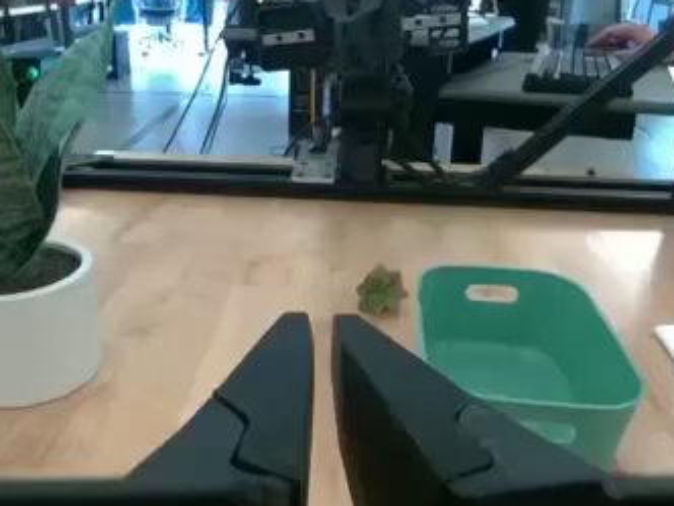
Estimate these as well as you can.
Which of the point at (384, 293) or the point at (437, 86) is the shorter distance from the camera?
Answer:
the point at (384, 293)
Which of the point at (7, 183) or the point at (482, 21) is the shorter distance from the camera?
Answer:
the point at (7, 183)
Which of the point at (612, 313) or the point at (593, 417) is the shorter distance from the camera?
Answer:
the point at (593, 417)
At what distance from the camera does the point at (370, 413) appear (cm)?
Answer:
8.2 centimetres
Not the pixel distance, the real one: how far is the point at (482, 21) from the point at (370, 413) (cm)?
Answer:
140.1 centimetres
